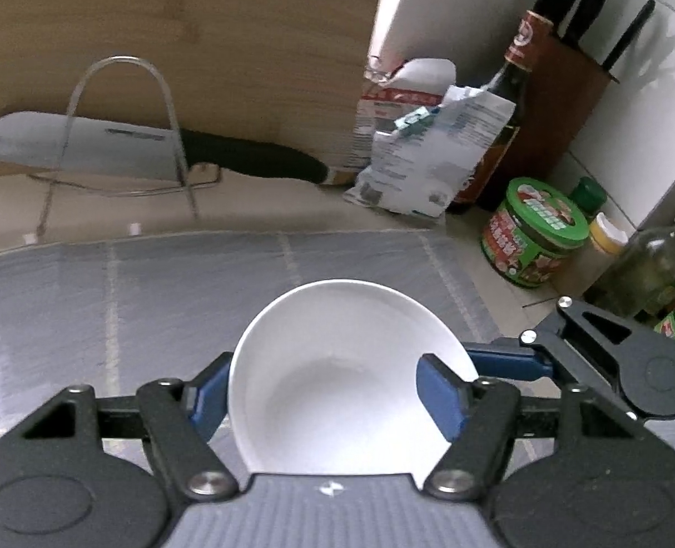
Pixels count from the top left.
Of the point at 527,116 and the point at 557,179, the one sitting further away is the point at 557,179.
Measured in 3D, the distance from the point at 159,289 to the point at 527,116 is 40.1 cm.
distance from the point at 211,214 to the point at 299,271 is roughly 9.6 cm
Comparing the point at 211,214 with the point at 136,162, the object at greater depth is the point at 211,214.
In this image, the depth of the point at 241,144 is roughly 30.5 cm.
The point at 299,271 is at a depth of 34.4 cm.
